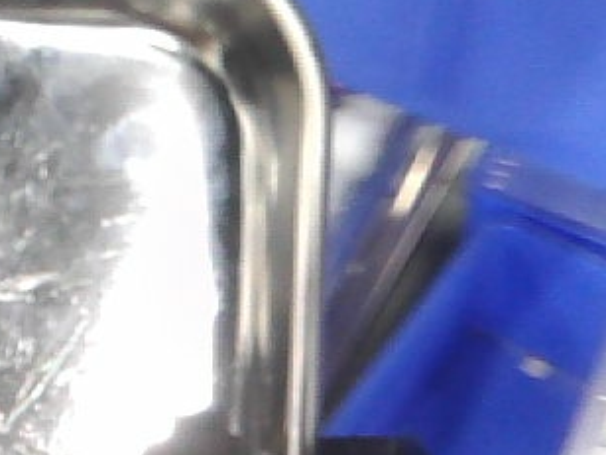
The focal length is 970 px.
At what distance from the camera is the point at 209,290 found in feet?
0.476

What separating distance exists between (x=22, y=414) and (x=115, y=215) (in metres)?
0.034

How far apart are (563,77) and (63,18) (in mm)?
252

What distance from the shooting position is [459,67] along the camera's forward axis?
1.241 feet

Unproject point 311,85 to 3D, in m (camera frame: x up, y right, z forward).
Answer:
(0.018, 0.001, 0.125)

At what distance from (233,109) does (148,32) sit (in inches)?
0.68

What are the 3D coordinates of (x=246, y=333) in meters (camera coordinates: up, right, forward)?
(-0.015, -0.008, 0.139)

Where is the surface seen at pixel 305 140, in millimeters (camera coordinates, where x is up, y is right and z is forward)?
(11, 0, 127)

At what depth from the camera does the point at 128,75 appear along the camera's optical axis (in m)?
0.148

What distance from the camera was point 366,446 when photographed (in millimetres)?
108

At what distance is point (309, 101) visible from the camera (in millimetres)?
126

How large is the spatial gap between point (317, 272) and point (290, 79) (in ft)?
0.085

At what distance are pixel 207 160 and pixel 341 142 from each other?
1.287 feet

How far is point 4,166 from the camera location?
5.85 inches

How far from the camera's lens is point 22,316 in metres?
0.149

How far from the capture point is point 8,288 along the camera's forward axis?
0.150 metres

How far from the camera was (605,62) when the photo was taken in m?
0.349
